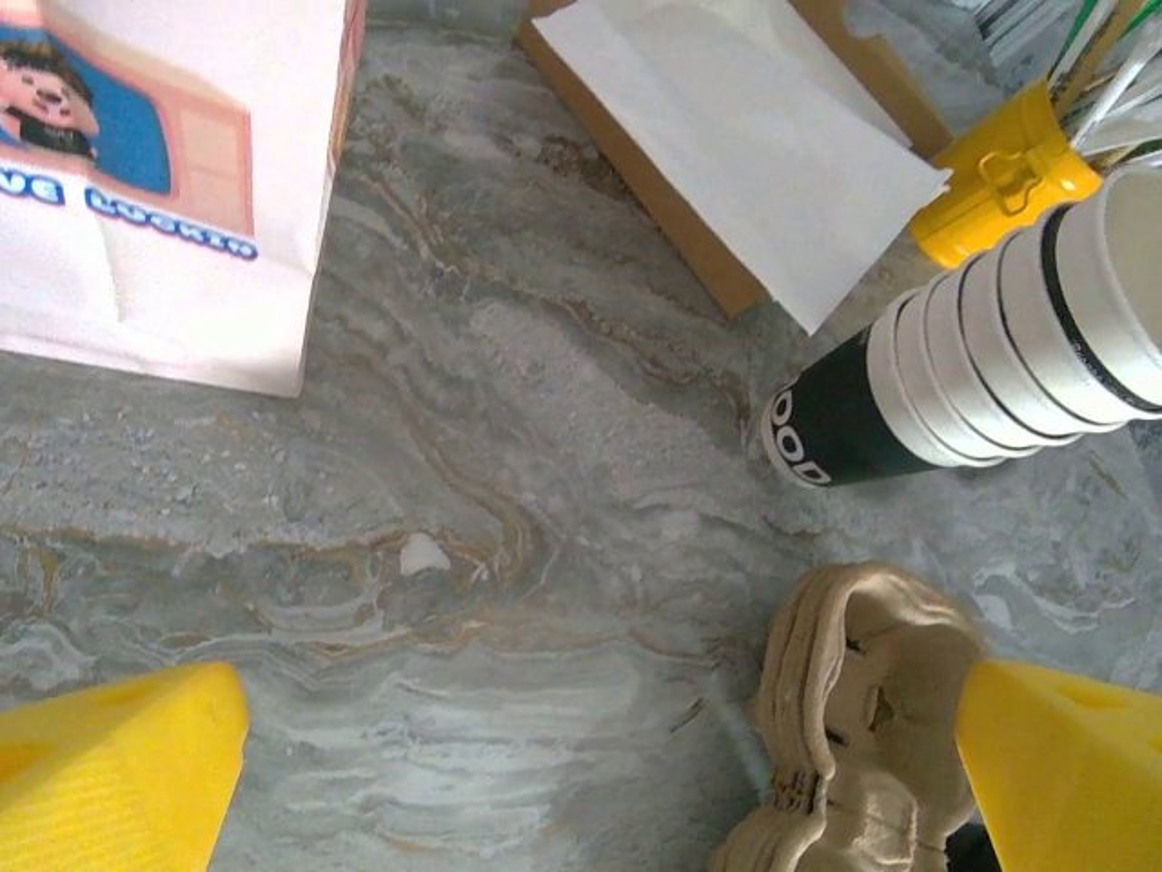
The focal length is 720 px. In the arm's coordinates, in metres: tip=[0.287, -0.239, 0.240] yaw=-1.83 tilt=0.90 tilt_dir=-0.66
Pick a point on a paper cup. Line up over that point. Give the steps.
Paper cup: pixel (1108, 253)
Where the gripper would land: (352, 705)
Offset right in the picture ≈ 0.195 m
Offset up in the picture ≈ 0.140 m
Picture right, in the arm's axes = (cos(yaw), sin(yaw)) = (cos(-1.83), sin(-1.83)) = (-0.256, -0.967)
Picture up, in the arm's axes = (-sin(yaw), cos(yaw)) = (0.967, -0.256)
Move = offset right * picture right + offset up * picture up = 0.195 * (-0.256, -0.967) + 0.140 * (0.967, -0.256) = (0.085, -0.224) m
New position = tip + move = (0.287, -0.239) + (0.085, -0.224) = (0.372, -0.463) m
Distance to move = sqrt(0.085^2 + (-0.224)^2) = 0.240 m
Lined up before the move (within 0.02 m)? 0.240 >= 0.02, so no
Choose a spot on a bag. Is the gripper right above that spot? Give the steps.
Bag: pixel (171, 131)
Where the gripper would land: (352, 705)
Offset right in the picture ≈ -0.076 m
Offset up in the picture ≈ 0.119 m
Picture right, in the arm's axes = (cos(yaw), sin(yaw)) = (cos(-1.83), sin(-1.83)) = (-0.256, -0.967)
Picture up, in the arm's axes = (-sin(yaw), cos(yaw)) = (0.967, -0.256)
Move = offset right * picture right + offset up * picture up = -0.076 * (-0.256, -0.967) + 0.119 * (0.967, -0.256) = (0.135, 0.043) m
New position = tip + move = (0.287, -0.239) + (0.135, 0.043) = (0.422, -0.196) m
Distance to move = sqrt(0.135^2 + 0.043^2) = 0.142 m
Lined up (within 0.02 m)? 0.142 >= 0.02, so no
